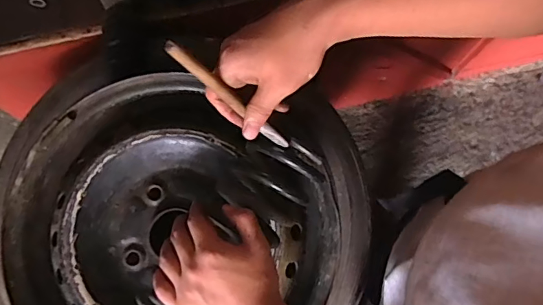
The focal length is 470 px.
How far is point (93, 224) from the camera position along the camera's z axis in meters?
0.553

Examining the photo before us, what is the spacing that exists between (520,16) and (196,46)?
0.486 metres

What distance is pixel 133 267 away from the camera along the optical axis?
55.6cm

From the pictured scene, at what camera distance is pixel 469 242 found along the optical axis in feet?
1.137

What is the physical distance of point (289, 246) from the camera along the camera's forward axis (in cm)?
56.5

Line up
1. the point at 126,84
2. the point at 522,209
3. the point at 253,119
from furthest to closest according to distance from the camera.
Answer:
1. the point at 126,84
2. the point at 253,119
3. the point at 522,209

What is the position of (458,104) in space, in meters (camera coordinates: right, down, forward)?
(0.570, -0.148, 1.429)

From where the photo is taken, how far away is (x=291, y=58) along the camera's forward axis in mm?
376

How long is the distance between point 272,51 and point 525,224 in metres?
0.218

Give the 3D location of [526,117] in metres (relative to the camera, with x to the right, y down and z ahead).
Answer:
(0.786, -0.109, 1.441)

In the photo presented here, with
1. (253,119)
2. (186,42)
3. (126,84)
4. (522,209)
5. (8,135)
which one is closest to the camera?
(522,209)

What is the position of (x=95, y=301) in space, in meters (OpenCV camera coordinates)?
(-0.197, 0.167, 0.523)

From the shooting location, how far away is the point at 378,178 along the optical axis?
1384 mm

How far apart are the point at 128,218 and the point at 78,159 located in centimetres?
9.5

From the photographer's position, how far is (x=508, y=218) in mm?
318

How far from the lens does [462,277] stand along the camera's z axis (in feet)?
1.091

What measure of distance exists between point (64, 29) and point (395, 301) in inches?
24.72

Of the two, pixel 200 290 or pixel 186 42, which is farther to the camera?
pixel 186 42

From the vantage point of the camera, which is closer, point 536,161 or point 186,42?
point 536,161

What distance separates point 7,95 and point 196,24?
0.388 meters

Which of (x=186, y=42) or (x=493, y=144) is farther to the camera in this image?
(x=493, y=144)

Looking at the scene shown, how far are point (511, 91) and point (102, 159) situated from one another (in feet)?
4.263

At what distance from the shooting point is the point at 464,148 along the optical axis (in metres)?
1.399
